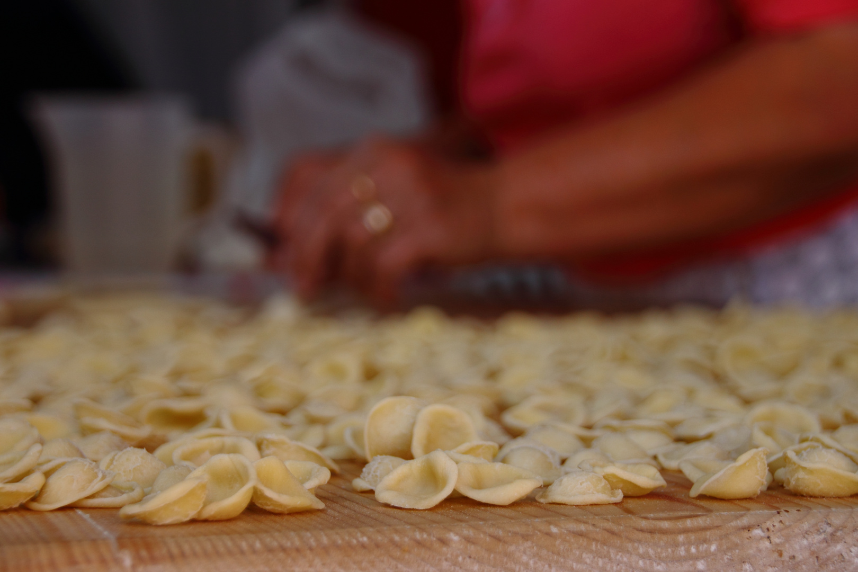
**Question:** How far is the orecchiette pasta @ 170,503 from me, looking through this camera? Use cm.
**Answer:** 27.5 centimeters

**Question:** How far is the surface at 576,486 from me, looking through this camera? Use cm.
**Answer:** 28.4 centimeters

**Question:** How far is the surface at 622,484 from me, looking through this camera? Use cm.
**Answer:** 28.7 centimeters

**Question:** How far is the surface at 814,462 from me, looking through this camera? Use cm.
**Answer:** 28.8 centimeters

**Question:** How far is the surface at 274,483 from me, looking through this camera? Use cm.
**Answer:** 28.2 centimeters

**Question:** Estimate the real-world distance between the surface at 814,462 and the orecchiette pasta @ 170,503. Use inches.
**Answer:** 6.3 inches

